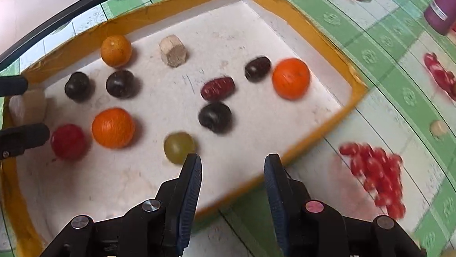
Q1. Does a band rising from the image's bottom edge touch the red date before it touches the beige chunk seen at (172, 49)?
A1. yes

Q2. If you swept your eyes up from the bottom edge of the picture, which of the beige chunk or the red date would you come to first?
A2. the red date

